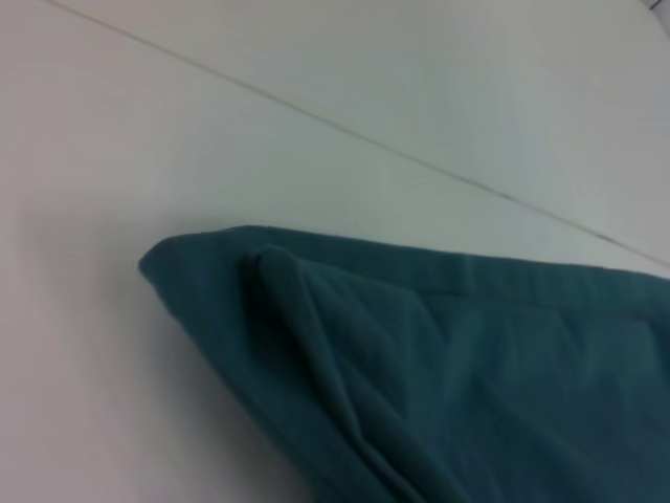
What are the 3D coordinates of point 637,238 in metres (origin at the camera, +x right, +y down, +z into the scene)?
(0.244, -0.014, 0.510)

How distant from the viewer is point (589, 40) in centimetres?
72.0

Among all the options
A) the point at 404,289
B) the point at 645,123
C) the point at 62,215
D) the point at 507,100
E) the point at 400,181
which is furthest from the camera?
the point at 645,123

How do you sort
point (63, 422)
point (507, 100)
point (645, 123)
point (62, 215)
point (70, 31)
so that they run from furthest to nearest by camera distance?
point (645, 123), point (507, 100), point (70, 31), point (62, 215), point (63, 422)

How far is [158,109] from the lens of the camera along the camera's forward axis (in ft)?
0.901

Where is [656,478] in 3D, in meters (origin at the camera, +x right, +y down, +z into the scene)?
(0.177, 0.120, 0.346)

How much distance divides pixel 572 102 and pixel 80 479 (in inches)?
21.21

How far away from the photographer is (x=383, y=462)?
0.243 meters

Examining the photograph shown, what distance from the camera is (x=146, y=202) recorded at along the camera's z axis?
0.804 ft

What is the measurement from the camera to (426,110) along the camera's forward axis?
0.416 m

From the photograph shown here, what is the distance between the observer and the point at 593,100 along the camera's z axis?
0.622 meters

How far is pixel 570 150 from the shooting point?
1.714 ft

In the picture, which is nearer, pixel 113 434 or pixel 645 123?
pixel 113 434

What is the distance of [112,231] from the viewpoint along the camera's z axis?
230mm

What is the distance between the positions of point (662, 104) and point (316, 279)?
0.663m

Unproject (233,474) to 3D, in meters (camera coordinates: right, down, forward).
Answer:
(-0.031, 0.071, 0.210)

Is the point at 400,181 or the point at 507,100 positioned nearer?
the point at 400,181

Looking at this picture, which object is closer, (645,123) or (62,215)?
(62,215)

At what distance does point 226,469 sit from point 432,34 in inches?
14.95

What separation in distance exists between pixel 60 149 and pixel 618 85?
63.4 centimetres

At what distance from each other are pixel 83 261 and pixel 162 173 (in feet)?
0.183

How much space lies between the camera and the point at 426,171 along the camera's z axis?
0.377 meters

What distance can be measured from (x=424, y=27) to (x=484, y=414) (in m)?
0.305
